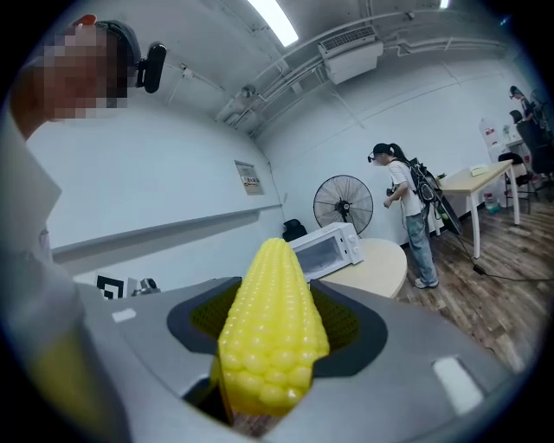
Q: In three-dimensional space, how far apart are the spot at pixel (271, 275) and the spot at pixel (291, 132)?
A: 261 cm.
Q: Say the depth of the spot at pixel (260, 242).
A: 173 cm.
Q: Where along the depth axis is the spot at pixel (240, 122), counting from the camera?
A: 196 cm.
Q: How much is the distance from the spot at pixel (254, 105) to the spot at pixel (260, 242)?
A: 219 cm.
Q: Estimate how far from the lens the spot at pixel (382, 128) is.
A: 146 cm.
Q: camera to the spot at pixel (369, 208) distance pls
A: 141 cm.
